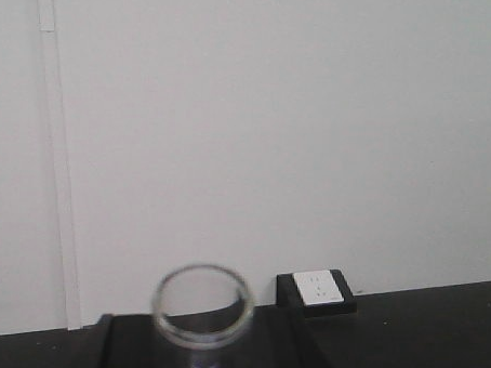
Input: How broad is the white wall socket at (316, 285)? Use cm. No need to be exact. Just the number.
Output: 8
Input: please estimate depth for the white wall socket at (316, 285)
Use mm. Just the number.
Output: 1120
